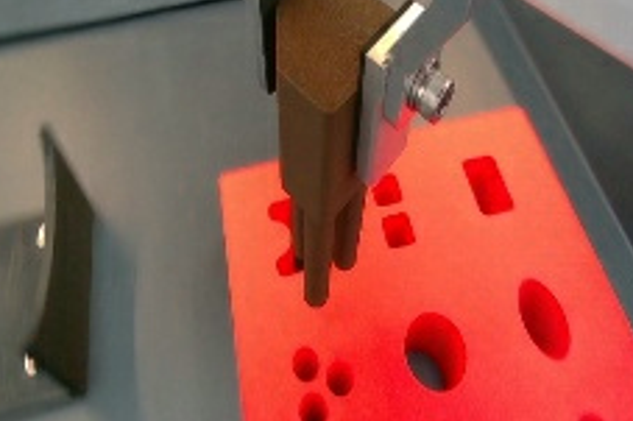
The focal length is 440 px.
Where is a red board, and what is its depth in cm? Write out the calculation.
Pixel: (542, 414)
Edge pixels: (241, 367), (629, 328)
Apparent size = √((629 - 241)² + (367 - 328)²) = 390 px
True size ≈ 22.8 cm
Depth = focal length × true size / apparent size = 440 × 22.8 / 390 = 25.7 cm
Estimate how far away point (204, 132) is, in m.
0.39
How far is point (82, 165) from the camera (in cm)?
37.1
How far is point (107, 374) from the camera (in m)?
0.30
